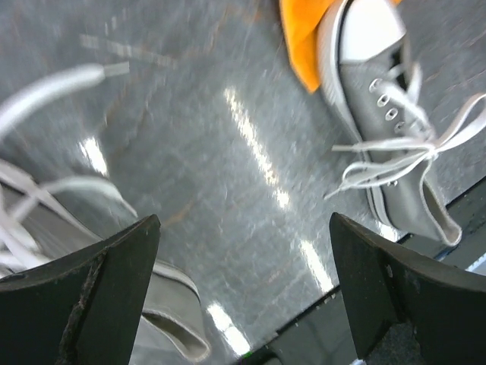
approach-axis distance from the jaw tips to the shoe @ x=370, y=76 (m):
0.141
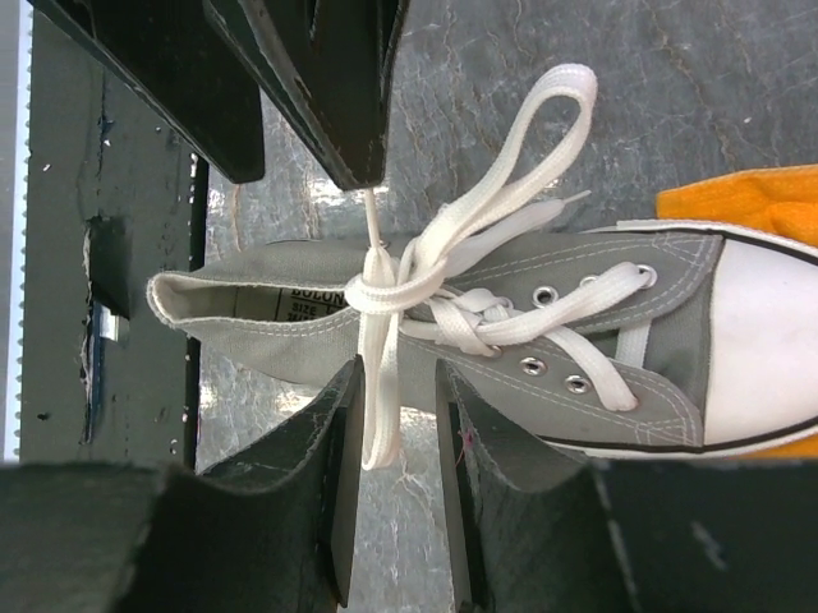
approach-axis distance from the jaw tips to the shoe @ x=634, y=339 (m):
0.020
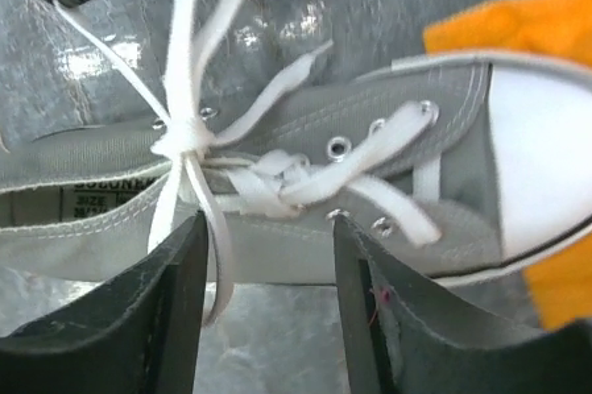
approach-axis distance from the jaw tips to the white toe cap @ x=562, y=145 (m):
0.037
